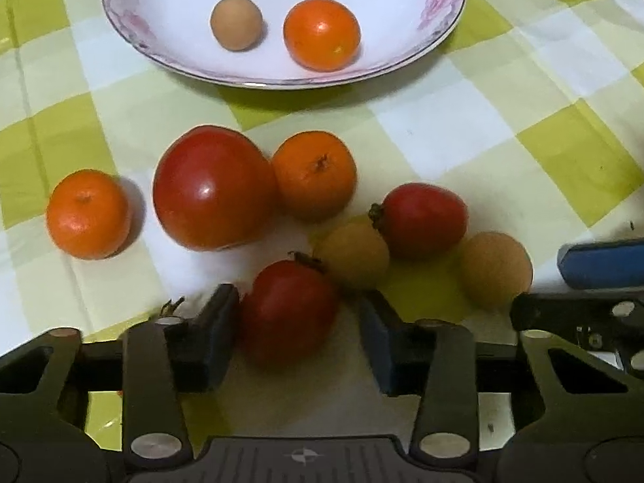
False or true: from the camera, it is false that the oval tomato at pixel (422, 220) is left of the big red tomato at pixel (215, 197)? True
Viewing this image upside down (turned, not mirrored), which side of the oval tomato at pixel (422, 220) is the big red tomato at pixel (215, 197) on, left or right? Right
